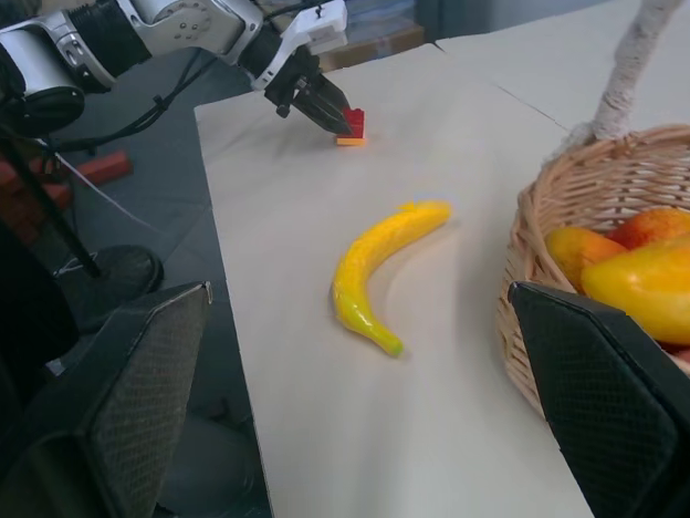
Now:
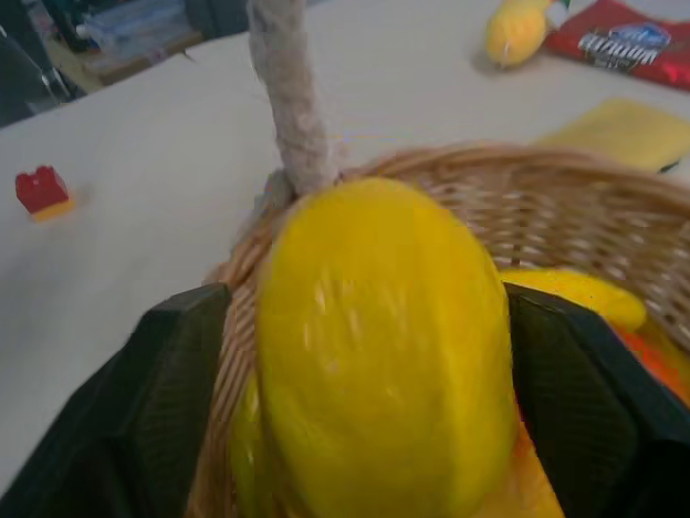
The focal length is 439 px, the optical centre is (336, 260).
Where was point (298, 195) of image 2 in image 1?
[596, 141]
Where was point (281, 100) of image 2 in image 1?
[620, 77]
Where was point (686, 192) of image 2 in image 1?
out of view
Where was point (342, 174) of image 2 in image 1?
[630, 132]
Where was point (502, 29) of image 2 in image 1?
out of view
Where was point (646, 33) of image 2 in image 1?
out of view
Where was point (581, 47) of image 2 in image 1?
out of view
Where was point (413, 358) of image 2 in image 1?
out of view
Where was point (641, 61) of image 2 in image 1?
out of view
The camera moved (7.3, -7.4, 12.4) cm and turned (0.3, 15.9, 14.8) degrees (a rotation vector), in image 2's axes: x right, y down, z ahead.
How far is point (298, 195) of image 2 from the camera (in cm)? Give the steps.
Same point in image 1: (596, 141)
Lens distortion: small
Without the rotation = (596, 141) rotated by (-0.3, -15.9, -14.8) degrees = (419, 114)
Shift in x = 419 − 298 = 121 px
Pixels from centre = 419 − 336 = 83 px
Depth = (focal length × move right − pixels from centre × move ahead) ÷ shift = (439 × 7.3 − 83 × 12.4) ÷ 121 = (3204.7 − 1029.2) ÷ 121 = 2175.5 ÷ 121 = 18.0 cm
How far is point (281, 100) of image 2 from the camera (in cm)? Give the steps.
Same point in image 1: (620, 77)
Lens distortion: small
Without the rotation = (620, 77) rotated by (-0.3, -15.9, -14.8) degrees = (424, 55)
Shift in x = 424 − 281 = 143 px
Pixels from centre = 424 − 336 = 88 px
Depth = (focal length × move right − pixels from centre × move ahead) ÷ shift = (439 × 7.3 − 88 × 12.4) ÷ 143 = (3204.7 − 1091.2) ÷ 143 = 2113.5 ÷ 143 = 14.8 cm
